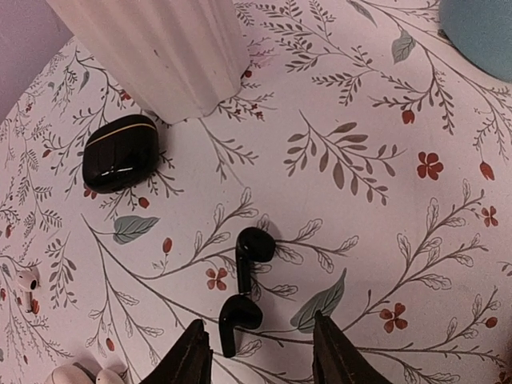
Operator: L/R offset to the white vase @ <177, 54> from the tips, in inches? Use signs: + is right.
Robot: -1.5
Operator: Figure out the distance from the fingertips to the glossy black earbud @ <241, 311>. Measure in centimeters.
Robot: 2.0
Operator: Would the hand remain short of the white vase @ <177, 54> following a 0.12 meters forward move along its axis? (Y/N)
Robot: N.
